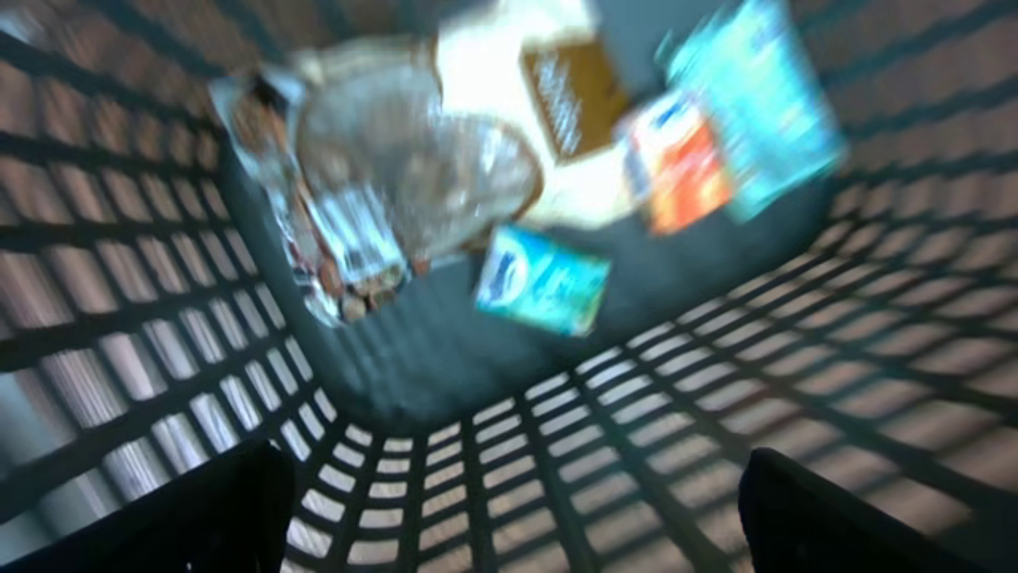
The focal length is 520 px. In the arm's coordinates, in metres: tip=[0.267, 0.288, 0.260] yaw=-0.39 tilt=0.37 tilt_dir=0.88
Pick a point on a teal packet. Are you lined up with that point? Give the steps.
Teal packet: pixel (543, 279)
Going straight down, the gripper lands at: (465, 301)
Gap right in the image ≈ 0.046 m
Gap up in the image ≈ 0.017 m
Image right, in the arm's axes = (cos(yaw), sin(yaw)) = (cos(-0.39), sin(-0.39)) = (0.925, -0.380)
Image up, in the arm's axes = (-sin(yaw), cos(yaw)) = (0.380, 0.925)
Move = gap right × image right + gap up × image up = 0.046 × (0.925, -0.380) + 0.017 × (0.380, 0.925) = (0.049, -0.002) m
New position = tip + move = (0.267, 0.288) + (0.049, -0.002) = (0.316, 0.286) m
Length of the move = √(0.049² + (-0.002)²) = 0.049 m
Lined up (within 0.02 m)? 0.049 ≥ 0.02, so no
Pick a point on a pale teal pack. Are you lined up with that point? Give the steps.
Pale teal pack: pixel (740, 64)
Going straight down, the gripper lands at: (465, 301)
Gap right in the image ≈ 0.164 m
Gap up in the image ≈ 0.148 m
Image right, in the arm's axes = (cos(yaw), sin(yaw)) = (cos(-0.39), sin(-0.39)) = (0.925, -0.380)
Image up, in the arm's axes = (-sin(yaw), cos(yaw)) = (0.380, 0.925)
Move = gap right × image right + gap up × image up = 0.164 × (0.925, -0.380) + 0.148 × (0.380, 0.925) = (0.208, 0.075) m
New position = tip + move = (0.267, 0.288) + (0.208, 0.075) = (0.475, 0.363) m
Length of the move = √(0.208² + 0.075²) = 0.221 m
Lined up (within 0.02 m)? 0.221 ≥ 0.02, so no
